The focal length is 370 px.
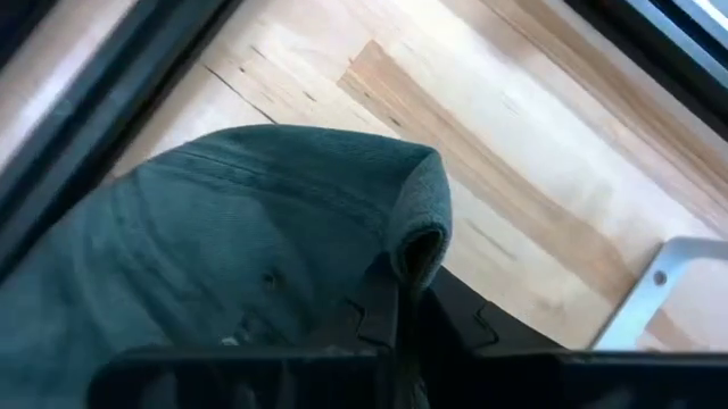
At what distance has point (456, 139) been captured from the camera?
162 millimetres

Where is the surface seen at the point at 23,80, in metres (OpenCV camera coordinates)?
(-0.129, -0.048, 0.137)

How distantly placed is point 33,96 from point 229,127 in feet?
0.232

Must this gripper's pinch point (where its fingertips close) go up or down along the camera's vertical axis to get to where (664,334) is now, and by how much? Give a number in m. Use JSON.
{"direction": "down", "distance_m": 0.042}

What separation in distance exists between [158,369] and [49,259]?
13.8 cm

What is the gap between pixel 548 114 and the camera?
166 millimetres

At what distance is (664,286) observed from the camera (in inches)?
6.81

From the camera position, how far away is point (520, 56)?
0.163 metres

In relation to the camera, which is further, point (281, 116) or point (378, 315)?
point (281, 116)

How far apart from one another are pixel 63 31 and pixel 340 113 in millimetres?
109

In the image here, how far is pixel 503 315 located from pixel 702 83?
0.177m

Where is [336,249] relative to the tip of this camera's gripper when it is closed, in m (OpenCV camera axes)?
(-0.022, -0.003, 0.031)

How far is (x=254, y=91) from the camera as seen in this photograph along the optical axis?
0.152 metres

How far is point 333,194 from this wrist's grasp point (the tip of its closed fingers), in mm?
44

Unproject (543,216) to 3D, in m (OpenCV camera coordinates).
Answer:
(0.081, 0.004, 0.167)

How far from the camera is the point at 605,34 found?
6.52 inches

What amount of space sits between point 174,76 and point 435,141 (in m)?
0.109

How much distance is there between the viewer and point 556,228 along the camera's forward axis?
0.552ft

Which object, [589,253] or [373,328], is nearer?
[373,328]

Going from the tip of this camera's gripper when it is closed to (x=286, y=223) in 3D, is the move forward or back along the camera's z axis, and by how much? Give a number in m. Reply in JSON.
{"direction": "forward", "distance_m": 0.033}

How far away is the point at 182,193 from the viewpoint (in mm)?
139

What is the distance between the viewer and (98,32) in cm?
13.9

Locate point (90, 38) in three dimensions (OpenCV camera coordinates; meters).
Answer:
(-0.105, -0.065, 0.139)

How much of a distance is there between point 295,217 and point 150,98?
7.3cm
